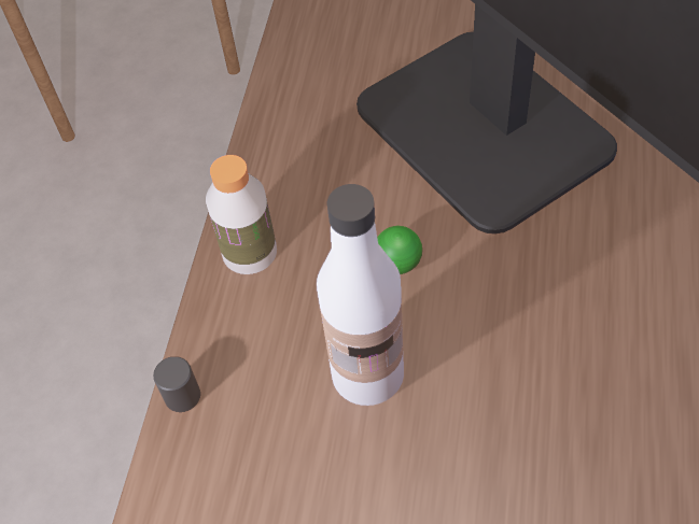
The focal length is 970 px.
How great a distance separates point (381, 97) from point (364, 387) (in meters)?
0.334

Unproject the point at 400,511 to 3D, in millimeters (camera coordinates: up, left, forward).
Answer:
(-190, -38, 735)

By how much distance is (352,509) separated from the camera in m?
0.738

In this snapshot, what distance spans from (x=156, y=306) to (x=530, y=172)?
40.51 inches

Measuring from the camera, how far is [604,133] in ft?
3.019

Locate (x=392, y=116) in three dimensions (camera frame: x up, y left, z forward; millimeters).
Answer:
(143, -42, 950)

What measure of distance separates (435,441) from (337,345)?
0.396 feet

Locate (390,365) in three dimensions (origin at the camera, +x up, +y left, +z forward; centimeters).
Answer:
(-8.0, -3.2, 74.5)

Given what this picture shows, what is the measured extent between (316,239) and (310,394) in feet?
0.515

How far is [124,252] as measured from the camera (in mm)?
1845

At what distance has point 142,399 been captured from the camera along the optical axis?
5.460ft

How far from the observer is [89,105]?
81.51 inches

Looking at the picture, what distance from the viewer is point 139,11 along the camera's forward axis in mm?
2232

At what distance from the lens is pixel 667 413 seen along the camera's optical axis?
0.766 m

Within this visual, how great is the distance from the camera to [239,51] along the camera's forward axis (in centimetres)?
213.6

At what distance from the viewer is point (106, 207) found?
1910mm

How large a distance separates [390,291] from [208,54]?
5.175ft

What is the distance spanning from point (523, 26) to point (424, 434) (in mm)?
340

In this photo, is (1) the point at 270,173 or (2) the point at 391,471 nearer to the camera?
(2) the point at 391,471
